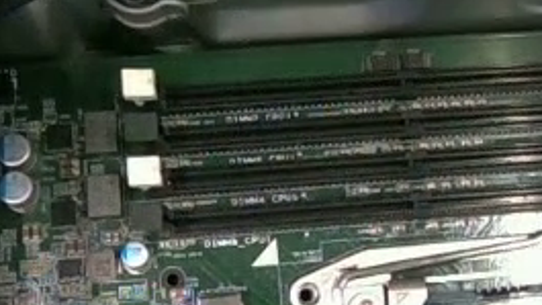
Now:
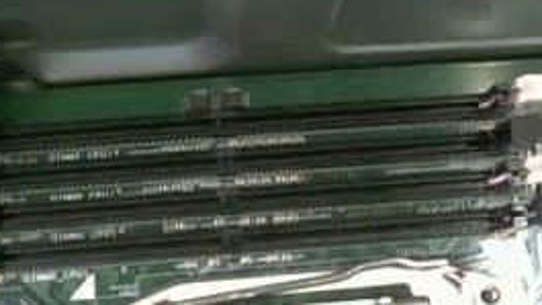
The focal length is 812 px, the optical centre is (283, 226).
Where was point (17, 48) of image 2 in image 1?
[201, 4]
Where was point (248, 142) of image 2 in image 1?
[431, 104]
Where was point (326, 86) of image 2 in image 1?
[508, 48]
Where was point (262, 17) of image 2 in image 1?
out of view
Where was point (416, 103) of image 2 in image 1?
out of view
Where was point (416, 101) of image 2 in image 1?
out of view
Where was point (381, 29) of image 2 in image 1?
out of view
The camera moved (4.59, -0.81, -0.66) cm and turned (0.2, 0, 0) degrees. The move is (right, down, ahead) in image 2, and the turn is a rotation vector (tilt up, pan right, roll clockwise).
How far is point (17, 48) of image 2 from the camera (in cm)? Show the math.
Same point in image 1: (201, 4)
Lens distortion: small
Corrected for the turn = (201, 4) rotated by (-0.2, 0, 0) degrees = (201, 7)
Disparity in x = 201 − 17 = 184 px
Pixels from centre = 201 − 283 = -82 px
Depth = (focal length × move right − pixels from centre × move ahead) / disparity = (812 × 4.59 − (-82) × (-0.66)) / 184 = (3727.08 − 54.12) / 184 = 3672.96 / 184 = 20.0 cm
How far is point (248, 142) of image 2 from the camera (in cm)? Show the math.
Same point in image 1: (431, 104)
Lens distortion: small
Corrected for the turn = (431, 104) rotated by (-0.2, 0, 0) degrees = (431, 107)
Disparity in x = 431 − 248 = 183 px
Pixels from centre = 431 − 283 = 148 px
Depth = (focal length × move right − pixels from centre × move ahead) / disparity = (812 × 4.59 − 148 × (-0.66)) / 183 = (3727.08 − (-97.68)) / 183 = 3824.76 / 183 = 20.9 cm
